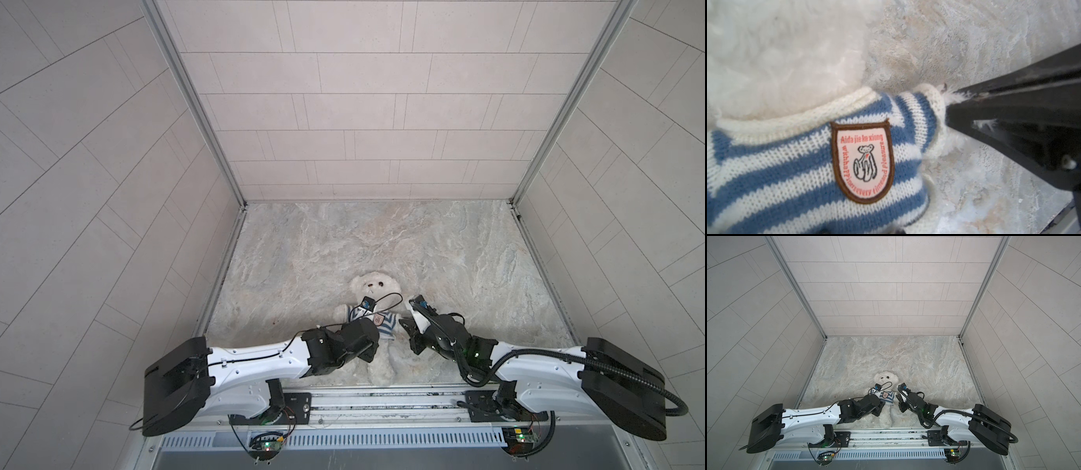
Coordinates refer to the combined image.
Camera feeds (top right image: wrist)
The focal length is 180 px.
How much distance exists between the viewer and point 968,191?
198 millimetres

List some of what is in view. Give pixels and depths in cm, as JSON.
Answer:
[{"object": "striped shirt", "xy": [778, 181], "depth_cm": 6.9}, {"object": "badge", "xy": [863, 161], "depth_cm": 8.3}]

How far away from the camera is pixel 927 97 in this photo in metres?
0.116

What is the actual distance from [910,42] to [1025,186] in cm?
19.9

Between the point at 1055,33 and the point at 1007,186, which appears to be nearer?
the point at 1007,186

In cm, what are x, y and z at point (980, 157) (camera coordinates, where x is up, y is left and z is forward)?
(-4.3, -9.0, 21.6)

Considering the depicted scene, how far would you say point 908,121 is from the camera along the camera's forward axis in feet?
0.357

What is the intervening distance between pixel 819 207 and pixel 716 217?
48 millimetres

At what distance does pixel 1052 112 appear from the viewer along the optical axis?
93 millimetres

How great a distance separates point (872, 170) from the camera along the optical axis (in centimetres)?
8.4

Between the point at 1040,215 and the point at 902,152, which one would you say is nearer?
the point at 902,152

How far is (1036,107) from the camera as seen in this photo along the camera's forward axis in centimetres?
9.6

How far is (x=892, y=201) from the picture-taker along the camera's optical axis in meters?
0.088

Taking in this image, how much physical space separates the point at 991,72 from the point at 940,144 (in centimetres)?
17.8

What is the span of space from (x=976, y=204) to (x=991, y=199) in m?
0.019

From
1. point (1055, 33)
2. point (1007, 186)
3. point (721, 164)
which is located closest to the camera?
point (721, 164)

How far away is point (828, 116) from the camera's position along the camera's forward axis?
0.081 m

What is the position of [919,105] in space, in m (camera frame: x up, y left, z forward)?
(0.006, -0.014, 0.114)
